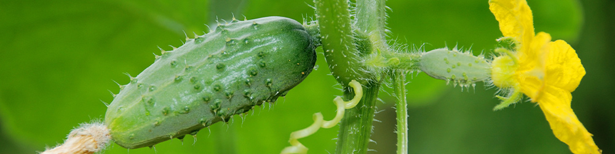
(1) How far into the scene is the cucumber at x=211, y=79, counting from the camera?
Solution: 226 mm
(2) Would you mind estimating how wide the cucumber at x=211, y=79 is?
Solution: 24 mm
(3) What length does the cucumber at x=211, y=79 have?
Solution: 63 mm
